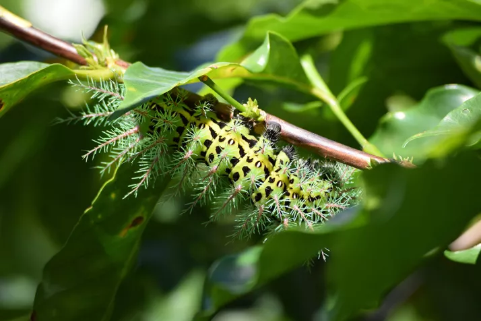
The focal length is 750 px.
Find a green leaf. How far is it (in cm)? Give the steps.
Location: (251, 67)
Edge pixels: (127, 88), (298, 59)
Size in pixels = sqrt((298 - 127)^2 + (88 - 59)^2) = 173 px
True size ≈ 5.5 cm
Depth = focal length * true size / size in pixels = 750 * 5.5 / 173 = 23.8 cm
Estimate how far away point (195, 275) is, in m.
0.312
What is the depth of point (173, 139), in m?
0.233
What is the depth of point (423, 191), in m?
0.168
